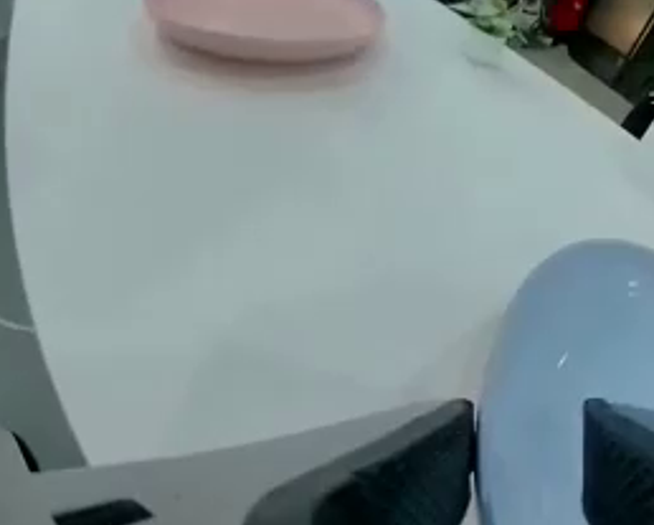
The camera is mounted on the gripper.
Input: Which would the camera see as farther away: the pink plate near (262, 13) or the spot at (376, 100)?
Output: The pink plate near (262, 13).
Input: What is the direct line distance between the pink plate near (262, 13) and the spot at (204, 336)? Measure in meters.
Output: 0.354 meters.
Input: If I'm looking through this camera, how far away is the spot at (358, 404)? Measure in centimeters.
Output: 18.6 centimeters.
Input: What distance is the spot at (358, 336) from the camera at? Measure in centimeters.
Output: 20.5 centimeters.
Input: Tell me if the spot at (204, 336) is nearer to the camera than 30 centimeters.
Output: Yes.
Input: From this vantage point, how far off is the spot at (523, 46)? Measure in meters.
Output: 2.820 meters.
